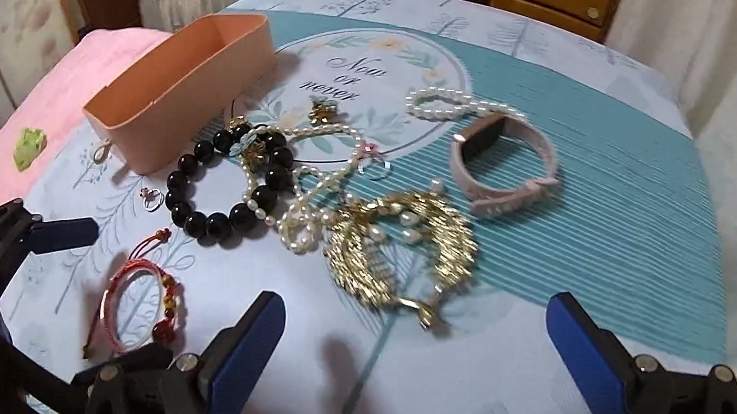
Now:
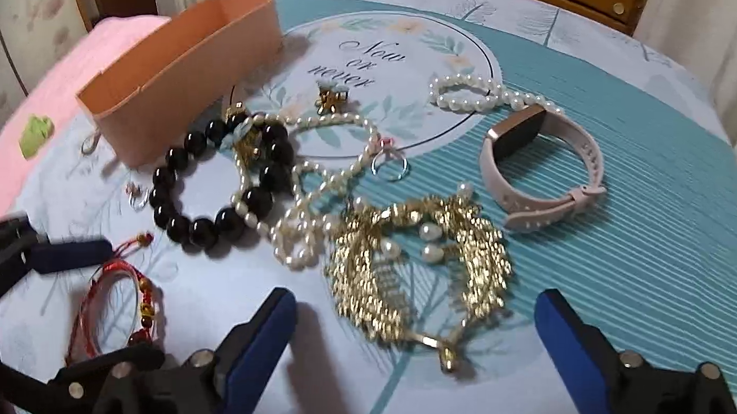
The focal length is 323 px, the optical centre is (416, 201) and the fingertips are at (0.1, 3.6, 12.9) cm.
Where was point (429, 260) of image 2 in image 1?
[408, 241]
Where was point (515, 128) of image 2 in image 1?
[480, 132]
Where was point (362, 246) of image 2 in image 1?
[354, 232]
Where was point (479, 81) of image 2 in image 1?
[449, 93]
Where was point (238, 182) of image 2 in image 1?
[245, 184]
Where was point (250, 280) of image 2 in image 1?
[261, 264]
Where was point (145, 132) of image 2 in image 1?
[154, 143]
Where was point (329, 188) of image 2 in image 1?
[325, 186]
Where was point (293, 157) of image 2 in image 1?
[293, 162]
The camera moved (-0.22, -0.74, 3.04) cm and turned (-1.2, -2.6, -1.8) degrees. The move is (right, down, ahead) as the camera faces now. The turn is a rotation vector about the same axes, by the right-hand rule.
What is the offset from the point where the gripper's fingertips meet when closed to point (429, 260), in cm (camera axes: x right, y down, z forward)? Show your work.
Same point in image 1: (408, 241)
Lens distortion: small
With the camera's turn undone = (408, 241) rotated by (1.2, 2.6, 1.8) degrees = (422, 234)
Parallax in y = 234 − 260 = -26 px
Pixels from centre = 234 − 201 = 33 px
Depth = (focal length × move down − pixels from centre × move ahead) / parallax = (323 × (-0.74) − 33 × 3.04) / (-26) = (-239.02 − 100.32) / (-26) = -339.34 / (-26) = 13.1 cm
Right of the camera = (x − centre x) × depth / focal length = (429 − 416) × 13.1 / 323 = 0.5 cm
Down from the camera = (y − centre y) × depth / focal length = (260 − 201) × 13.1 / 323 = 2.4 cm
Offset = (right, down, depth) − fingertips = (0.5, 2.4, 13.1) − (0.1, 3.6, 12.9) = (0.4, -1.2, 0.2) cm
Would the fingertips close on that exact spot? maybe
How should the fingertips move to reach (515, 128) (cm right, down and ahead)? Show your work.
Same point in image 1: (480, 132)
Lens distortion: too large to triangulate
Depth ≈ 14.7 cm
Right of the camera ≈ 4.8 cm
Down from the camera ≈ -3.5 cm
Offset = (right, down, depth) − fingertips = (4.8, -3.5, 14.7) − (0.1, 3.6, 12.9) = (4.7, -7.1, 1.8) cm
Would the fingertips close on that exact spot? no
